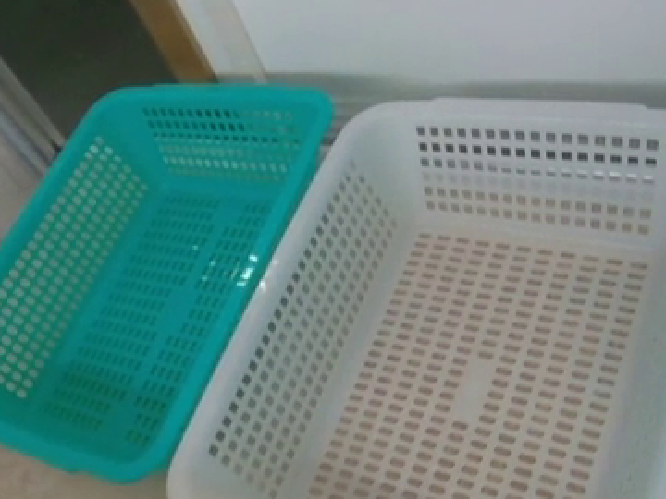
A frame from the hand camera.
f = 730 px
Input: camera to point <465, 400> distance pls
(Unit: cm) Format: JSON
Output: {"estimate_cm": 51.6}
Input: camera to the white basket at pixel <289, 355> distance pls
(Unit: cm) Format: JSON
Output: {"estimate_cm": 51.0}
Input: camera to point <393, 56> distance pls
(Unit: cm) Format: JSON
Output: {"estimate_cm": 69.0}
Input: camera to point <663, 87> distance pls
(Unit: cm) Format: JSON
Output: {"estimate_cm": 60.8}
Input: camera to point <530, 28> distance pls
(Unit: cm) Format: JSON
Output: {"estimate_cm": 60.7}
Input: camera to point <324, 289> distance pls
(Unit: cm) Format: JSON
Output: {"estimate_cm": 54.2}
Input: Please determine how far apart point <393, 56> and point <663, 87> are. (Unit: cm) Format: JSON
Output: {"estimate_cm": 22.2}
